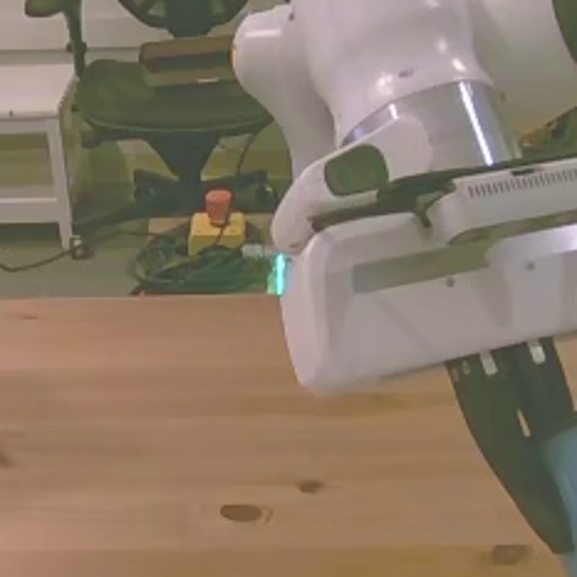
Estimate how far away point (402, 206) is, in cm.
46.7
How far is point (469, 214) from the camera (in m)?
0.47
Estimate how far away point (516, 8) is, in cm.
51.3
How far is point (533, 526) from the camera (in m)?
0.47
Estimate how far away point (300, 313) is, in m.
0.46
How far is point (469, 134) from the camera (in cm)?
46.7
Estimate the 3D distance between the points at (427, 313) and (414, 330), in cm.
1.2
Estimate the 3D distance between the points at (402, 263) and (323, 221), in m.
0.05
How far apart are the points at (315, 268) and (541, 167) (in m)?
0.15
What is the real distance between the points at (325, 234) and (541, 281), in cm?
11.3
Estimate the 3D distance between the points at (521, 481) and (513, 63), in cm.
22.7
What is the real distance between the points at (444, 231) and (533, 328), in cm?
6.4
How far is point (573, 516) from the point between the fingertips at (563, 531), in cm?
1.1
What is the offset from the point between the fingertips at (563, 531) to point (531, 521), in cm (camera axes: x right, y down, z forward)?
-1.4, -0.4, 0.5
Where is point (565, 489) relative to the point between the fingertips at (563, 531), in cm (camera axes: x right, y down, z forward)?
-0.1, -2.1, -0.5
